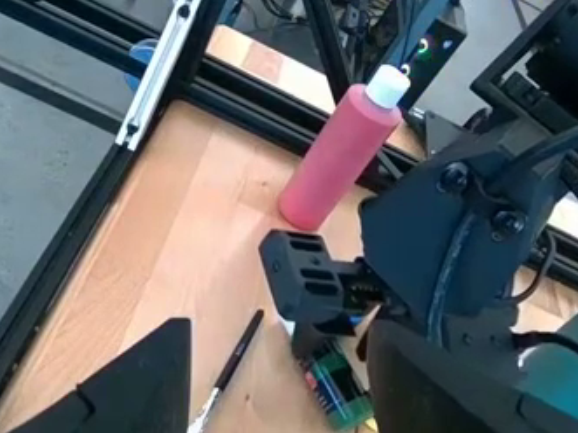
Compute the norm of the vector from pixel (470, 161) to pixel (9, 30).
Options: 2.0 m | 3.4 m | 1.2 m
2.0 m
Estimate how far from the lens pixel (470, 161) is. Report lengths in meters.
0.2 m
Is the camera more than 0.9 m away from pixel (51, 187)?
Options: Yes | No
Yes
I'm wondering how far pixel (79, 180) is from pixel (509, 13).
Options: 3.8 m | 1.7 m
3.8 m
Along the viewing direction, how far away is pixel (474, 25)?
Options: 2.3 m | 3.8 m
3.8 m
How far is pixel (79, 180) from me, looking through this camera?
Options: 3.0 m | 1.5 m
1.5 m
